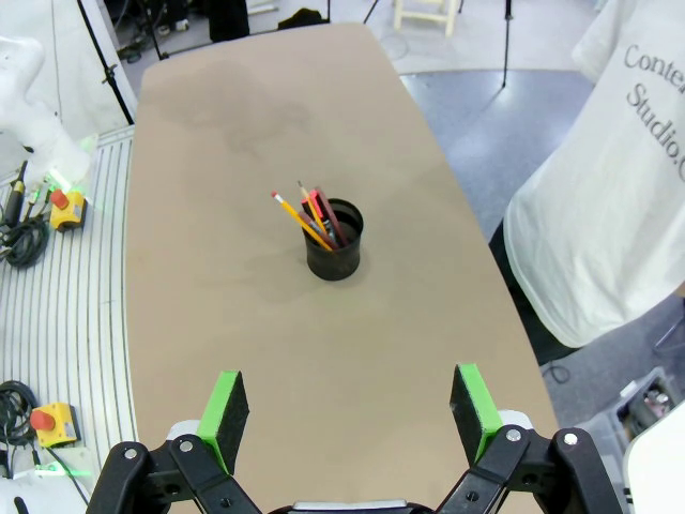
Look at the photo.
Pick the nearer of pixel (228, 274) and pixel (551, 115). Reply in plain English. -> That would be pixel (228, 274).
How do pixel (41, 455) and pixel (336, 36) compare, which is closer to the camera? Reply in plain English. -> Pixel (41, 455) is the nearer one.
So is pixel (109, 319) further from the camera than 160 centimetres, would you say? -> No.
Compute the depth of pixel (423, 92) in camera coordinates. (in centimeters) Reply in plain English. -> Roughly 217.9 centimetres from the viewpoint.
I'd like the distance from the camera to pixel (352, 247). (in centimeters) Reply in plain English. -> Estimated at 51.7 centimetres.
